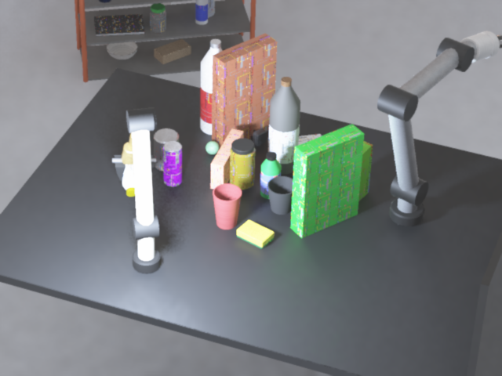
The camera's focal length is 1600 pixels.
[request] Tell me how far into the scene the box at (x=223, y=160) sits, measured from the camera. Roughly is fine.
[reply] 4.6 m.
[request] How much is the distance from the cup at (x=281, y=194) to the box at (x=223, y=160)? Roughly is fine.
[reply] 0.2 m.
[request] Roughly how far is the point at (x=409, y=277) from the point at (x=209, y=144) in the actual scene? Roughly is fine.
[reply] 0.8 m.
